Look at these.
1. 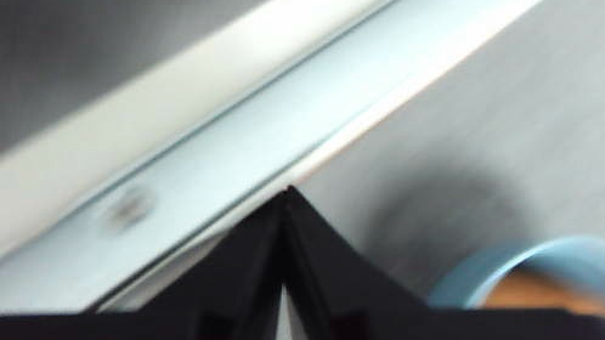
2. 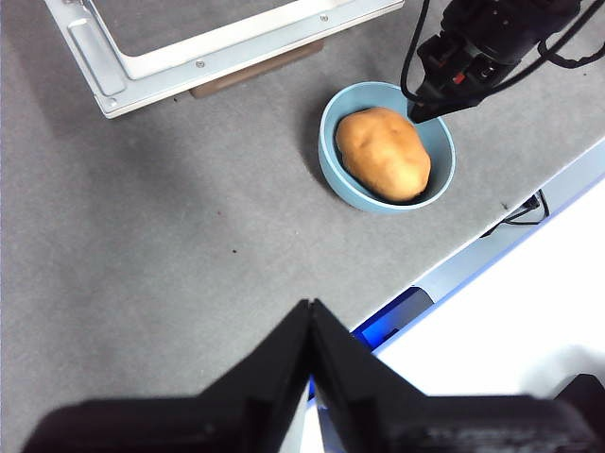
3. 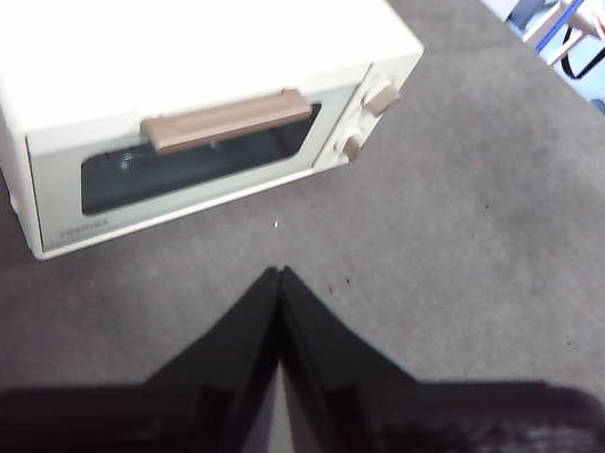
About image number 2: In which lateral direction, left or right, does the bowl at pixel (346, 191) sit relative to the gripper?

right

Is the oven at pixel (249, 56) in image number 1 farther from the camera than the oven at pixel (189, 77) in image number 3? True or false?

false

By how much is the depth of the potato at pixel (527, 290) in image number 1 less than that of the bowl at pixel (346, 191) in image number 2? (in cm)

12.2 centimeters

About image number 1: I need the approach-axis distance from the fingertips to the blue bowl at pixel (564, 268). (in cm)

10.7 centimeters

